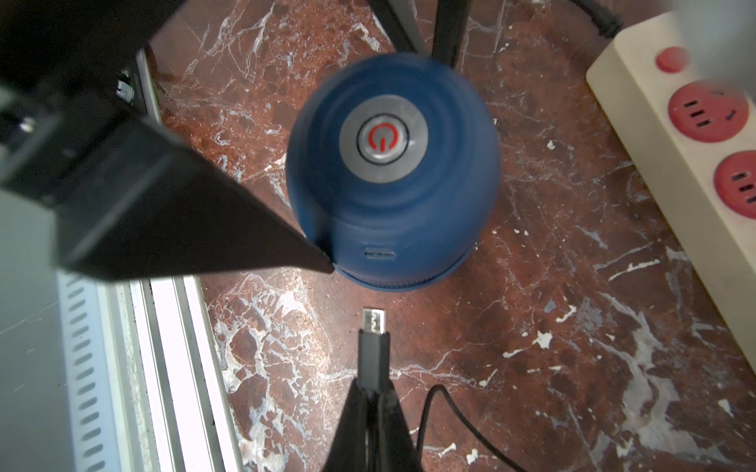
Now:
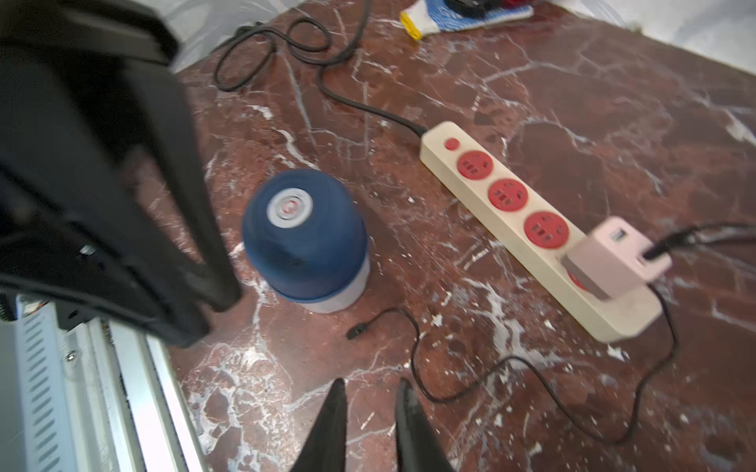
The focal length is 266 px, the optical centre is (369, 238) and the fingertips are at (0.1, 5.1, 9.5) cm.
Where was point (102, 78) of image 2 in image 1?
out of view
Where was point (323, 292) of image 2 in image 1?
[398, 284]
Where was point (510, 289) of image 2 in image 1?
[677, 333]
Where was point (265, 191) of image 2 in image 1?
[343, 87]
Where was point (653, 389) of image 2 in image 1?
out of view
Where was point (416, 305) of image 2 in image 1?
[517, 308]
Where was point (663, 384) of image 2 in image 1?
out of view
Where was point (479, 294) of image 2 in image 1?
[621, 324]
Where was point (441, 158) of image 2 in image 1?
[643, 84]
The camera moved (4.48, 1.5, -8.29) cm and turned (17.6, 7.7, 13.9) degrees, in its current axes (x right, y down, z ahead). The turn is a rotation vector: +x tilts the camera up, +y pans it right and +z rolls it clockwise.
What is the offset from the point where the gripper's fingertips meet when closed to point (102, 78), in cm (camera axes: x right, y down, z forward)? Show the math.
Same point in image 1: out of view, so can't triangulate
Estimated depth ~ 8.0 cm
Right of the camera ~ -8.0 cm
Down from the camera ~ -4.5 cm
From the fingertips = (right, down, depth) - fingertips = (-8.0, -4.5, 8.0) - (0.1, 5.1, 9.5) = (-8.1, -9.6, -1.5) cm
Between the fingers? no
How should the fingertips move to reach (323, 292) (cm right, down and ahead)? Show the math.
Same point in image 1: (398, 284)
Lens distortion: small
With the camera's turn undone = (398, 284) rotated by (-17.6, -7.7, -13.9) degrees = (385, 369)
Disparity in y = 369 - 292 = 77 px
Pixels from centre = 369 - 238 = 131 px
Depth = (focal length * move down - pixels from centre * move ahead) / disparity = (266 * 1.5 - 131 * (-8.29)) / 77 = (399 - (-1085.99)) / 77 = 1484.99 / 77 = 19.3 cm
Right of the camera ~ -3.4 cm
Down from the camera ~ 3.7 cm
From the fingertips = (right, down, depth) - fingertips = (-3.4, 3.7, 19.3) - (0.1, 5.1, 9.5) = (-3.5, -1.4, 9.8) cm
Between the fingers? no
